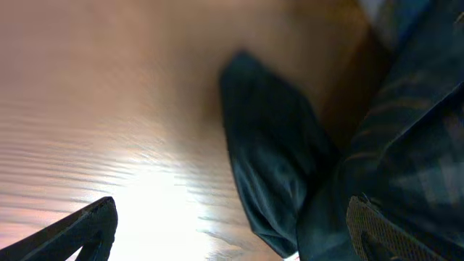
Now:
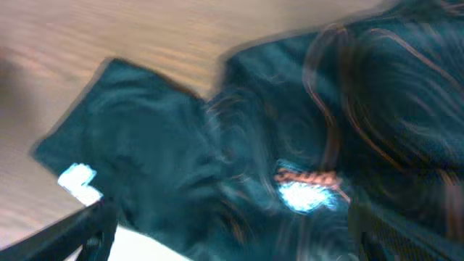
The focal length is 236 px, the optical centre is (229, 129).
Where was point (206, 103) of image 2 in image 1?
out of view
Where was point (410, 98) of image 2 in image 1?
out of view
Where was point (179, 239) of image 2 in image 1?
out of view
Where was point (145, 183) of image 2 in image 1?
out of view
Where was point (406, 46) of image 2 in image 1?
out of view
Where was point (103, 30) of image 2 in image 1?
out of view
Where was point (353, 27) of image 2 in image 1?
out of view
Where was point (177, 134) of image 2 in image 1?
out of view
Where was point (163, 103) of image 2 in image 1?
out of view
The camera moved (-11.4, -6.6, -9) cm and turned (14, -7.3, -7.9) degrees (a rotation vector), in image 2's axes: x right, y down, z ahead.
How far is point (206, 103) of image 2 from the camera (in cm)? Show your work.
Same point in image 1: out of view, so can't triangulate
Depth ≈ 28.6 cm
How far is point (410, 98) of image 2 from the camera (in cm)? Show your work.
Same point in image 1: out of view, so can't triangulate
Depth ≈ 26.6 cm
